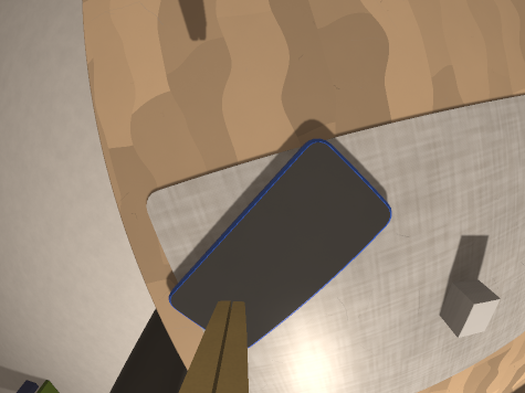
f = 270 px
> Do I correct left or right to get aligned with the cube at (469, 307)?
right
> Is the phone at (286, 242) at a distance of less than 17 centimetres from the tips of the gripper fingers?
yep
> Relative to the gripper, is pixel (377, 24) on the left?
nope
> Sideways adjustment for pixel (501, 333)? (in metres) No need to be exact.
0.29 metres right
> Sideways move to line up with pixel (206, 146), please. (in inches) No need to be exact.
1 inch left
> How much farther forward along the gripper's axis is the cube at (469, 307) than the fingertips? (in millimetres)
51 millimetres
